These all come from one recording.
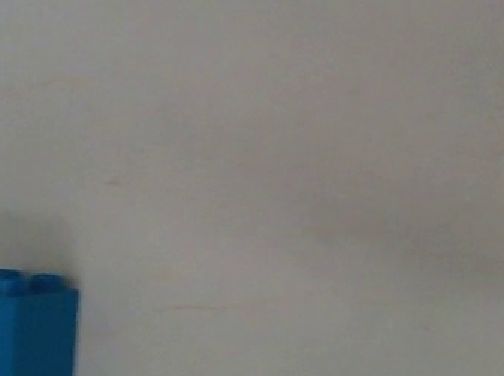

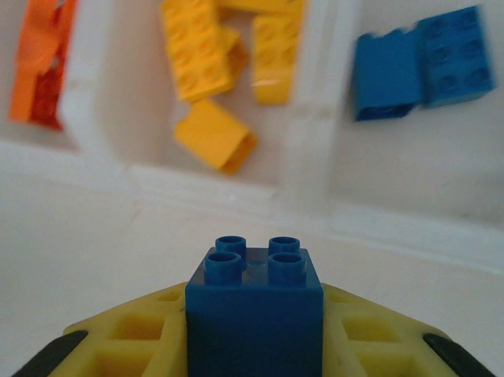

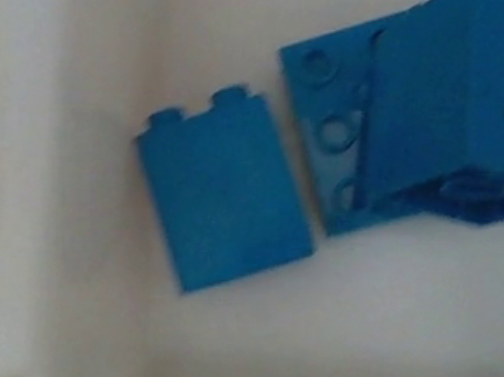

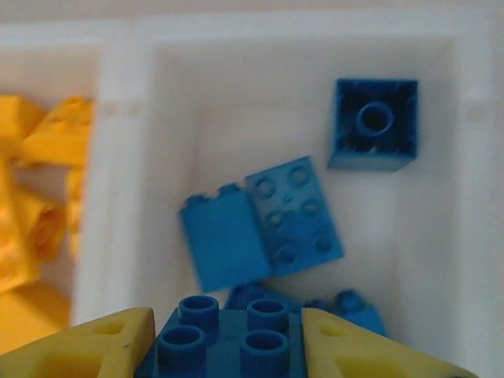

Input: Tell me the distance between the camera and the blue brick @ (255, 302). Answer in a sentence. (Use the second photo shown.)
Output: That's 70mm.
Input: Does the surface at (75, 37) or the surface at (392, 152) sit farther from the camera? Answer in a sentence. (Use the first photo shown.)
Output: The surface at (75, 37) sits farther back.
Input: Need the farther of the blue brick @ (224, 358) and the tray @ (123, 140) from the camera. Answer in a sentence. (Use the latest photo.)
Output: The tray sits farther back.
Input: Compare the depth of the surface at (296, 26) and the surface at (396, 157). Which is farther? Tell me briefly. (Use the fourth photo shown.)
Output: the surface at (396, 157)
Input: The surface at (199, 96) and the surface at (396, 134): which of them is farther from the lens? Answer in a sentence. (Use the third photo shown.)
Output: That's the surface at (199, 96).
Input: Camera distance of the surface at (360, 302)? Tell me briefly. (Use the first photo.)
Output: 165mm.
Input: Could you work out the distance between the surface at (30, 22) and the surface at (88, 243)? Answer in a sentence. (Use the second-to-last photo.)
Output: I get 42mm.
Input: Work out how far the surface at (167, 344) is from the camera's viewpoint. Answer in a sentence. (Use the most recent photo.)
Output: The surface at (167, 344) sits about 73mm away.
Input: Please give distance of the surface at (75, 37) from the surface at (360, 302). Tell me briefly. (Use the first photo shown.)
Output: roughly 127mm
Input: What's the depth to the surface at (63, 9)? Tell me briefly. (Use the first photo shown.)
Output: 204mm.
